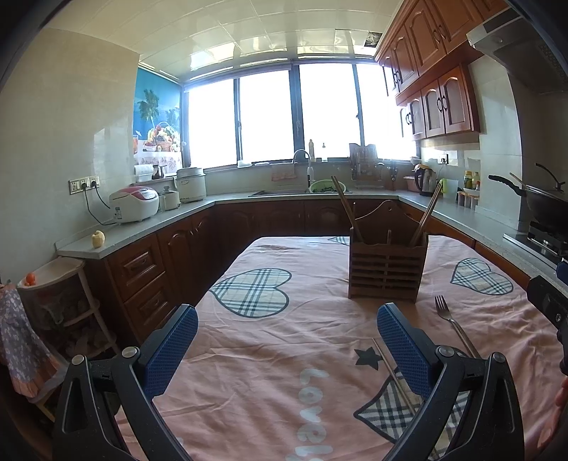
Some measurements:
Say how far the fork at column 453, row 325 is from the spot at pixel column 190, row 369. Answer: ~43.3 cm
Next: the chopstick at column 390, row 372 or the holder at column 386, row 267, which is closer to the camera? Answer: the chopstick
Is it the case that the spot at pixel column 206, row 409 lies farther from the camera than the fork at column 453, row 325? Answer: no
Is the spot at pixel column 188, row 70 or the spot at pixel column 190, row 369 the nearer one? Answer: the spot at pixel column 190, row 369
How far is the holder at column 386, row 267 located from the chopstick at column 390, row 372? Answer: ~19.7 cm
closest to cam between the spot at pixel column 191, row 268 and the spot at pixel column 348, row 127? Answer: the spot at pixel column 191, row 268
